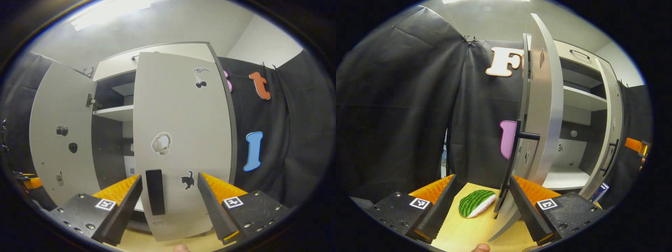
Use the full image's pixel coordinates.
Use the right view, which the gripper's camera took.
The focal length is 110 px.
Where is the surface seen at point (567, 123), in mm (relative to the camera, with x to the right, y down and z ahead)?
(393, -21, 606)

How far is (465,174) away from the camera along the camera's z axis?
73.1 centimetres

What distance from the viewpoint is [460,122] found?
0.672m

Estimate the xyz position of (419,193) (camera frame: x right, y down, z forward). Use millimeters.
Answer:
(-77, 75, 65)

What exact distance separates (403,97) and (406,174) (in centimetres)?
38.1

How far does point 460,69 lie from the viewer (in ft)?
2.087

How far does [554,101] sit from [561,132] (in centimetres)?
58.3

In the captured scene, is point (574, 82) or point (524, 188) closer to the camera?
point (524, 188)

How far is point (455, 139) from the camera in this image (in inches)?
25.99

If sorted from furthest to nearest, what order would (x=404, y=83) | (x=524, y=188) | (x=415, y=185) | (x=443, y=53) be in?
(x=443, y=53) > (x=415, y=185) > (x=404, y=83) > (x=524, y=188)

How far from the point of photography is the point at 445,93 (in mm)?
537

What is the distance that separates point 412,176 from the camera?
33.7 centimetres

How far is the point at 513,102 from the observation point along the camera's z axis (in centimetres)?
68.9

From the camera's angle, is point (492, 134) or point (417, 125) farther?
point (492, 134)

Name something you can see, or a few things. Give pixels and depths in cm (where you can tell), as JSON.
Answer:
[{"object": "watermelon-patterned coaster", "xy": [476, 203], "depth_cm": 39.0}, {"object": "shelf", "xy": [583, 97]}, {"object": "wooden table", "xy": [464, 234]}]

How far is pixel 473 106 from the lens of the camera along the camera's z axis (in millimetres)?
704

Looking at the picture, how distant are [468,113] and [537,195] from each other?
69.1 cm

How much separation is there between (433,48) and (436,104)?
359 millimetres
